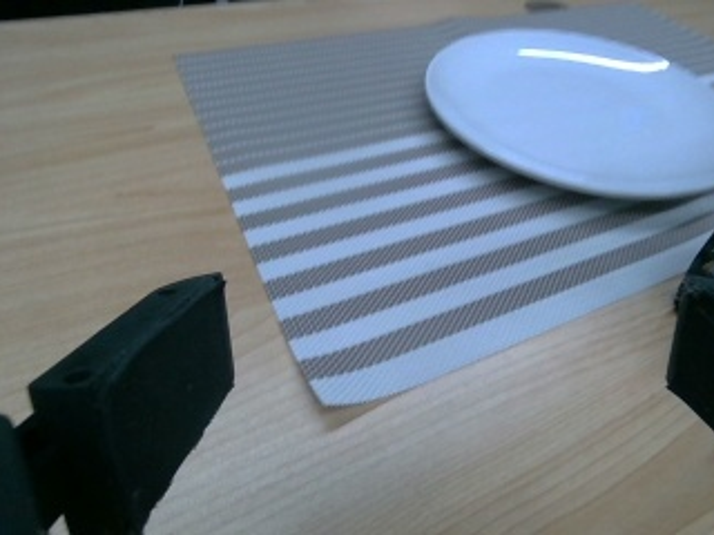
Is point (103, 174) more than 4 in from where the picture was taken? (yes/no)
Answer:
Yes
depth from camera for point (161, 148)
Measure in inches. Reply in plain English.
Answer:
The depth of point (161, 148) is 10.9 in.
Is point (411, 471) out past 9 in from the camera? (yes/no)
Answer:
No
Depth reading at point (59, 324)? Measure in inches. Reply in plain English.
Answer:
Along the camera's viewing axis, point (59, 324) is 7.7 in out.
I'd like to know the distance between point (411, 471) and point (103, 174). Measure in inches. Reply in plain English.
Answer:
The direct distance between point (411, 471) and point (103, 174) works out to 8.4 in.
